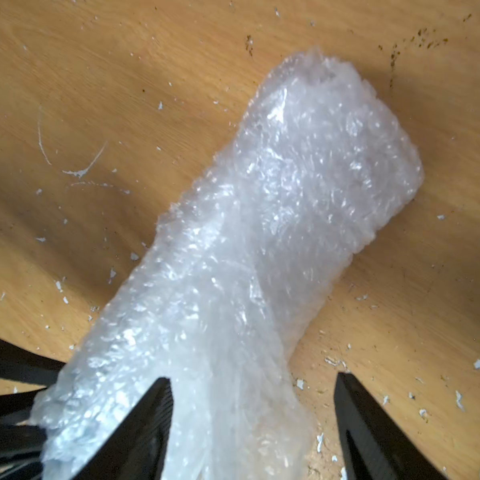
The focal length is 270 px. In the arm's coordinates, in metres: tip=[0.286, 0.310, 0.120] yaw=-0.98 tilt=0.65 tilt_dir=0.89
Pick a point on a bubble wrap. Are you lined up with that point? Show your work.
Bubble wrap: at (317, 172)
Where the gripper would land if lowered vertically: (280, 334)
Error right in the image ≈ 0.027 m
Error up in the image ≈ 0.091 m
Image right, in the arm's axes = (cos(yaw), sin(yaw)) = (cos(-0.98), sin(-0.98)) = (0.557, -0.830)
Image up, in the arm's axes = (-sin(yaw), cos(yaw)) = (0.830, 0.557)
Move = error right * image right + error up * image up = 0.027 * (0.557, -0.830) + 0.091 * (0.830, 0.557) = (0.091, 0.028) m
New position = tip + move = (0.286, 0.310) + (0.091, 0.028) = (0.377, 0.338) m
Length of the move = sqrt(0.091^2 + 0.028^2) = 0.095 m
Lined up (within 0.02 m)? 0.095 >= 0.02, so no
